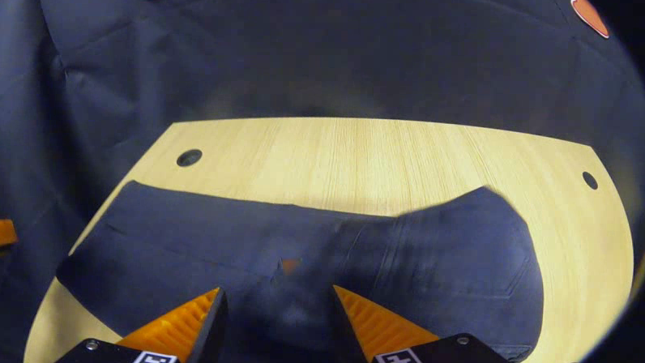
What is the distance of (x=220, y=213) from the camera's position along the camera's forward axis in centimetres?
34.5

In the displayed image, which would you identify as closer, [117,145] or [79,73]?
[79,73]

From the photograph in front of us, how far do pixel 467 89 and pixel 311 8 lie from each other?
0.31 m

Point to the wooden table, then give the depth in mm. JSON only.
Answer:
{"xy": [382, 154], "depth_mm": 426}

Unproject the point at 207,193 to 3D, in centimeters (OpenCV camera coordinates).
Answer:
(-18.4, 2.1, 38.8)

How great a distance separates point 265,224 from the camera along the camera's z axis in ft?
1.07

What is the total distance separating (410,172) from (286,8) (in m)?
0.36

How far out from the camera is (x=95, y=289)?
22.7 cm

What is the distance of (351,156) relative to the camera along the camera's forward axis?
42.7cm

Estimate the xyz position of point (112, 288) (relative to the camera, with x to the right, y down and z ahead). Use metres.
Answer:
(-0.270, 0.166, 0.234)

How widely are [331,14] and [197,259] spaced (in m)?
0.45

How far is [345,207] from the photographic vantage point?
1.148 feet

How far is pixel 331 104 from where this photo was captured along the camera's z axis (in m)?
0.50

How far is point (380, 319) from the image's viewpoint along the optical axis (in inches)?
4.23

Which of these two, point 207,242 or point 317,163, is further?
point 317,163

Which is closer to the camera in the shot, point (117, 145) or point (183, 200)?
point (183, 200)

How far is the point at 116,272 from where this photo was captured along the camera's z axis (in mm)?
255

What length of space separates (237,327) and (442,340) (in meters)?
0.22
